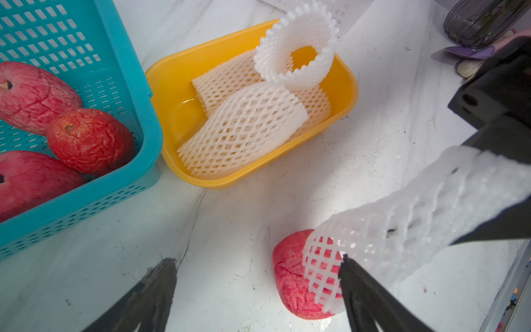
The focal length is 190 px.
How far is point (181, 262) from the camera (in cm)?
20.8
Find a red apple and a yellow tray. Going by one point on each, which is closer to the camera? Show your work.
Red apple: at (91, 141), depth ≈ 18.3 cm
Yellow tray: at (170, 75), depth ≈ 23.1 cm
Depths: 18.3 < 23.1
Closer to the camera: red apple
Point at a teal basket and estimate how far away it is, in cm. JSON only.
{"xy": [69, 37], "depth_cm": 23.8}
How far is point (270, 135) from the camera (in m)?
0.180
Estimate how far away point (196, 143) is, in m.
0.198
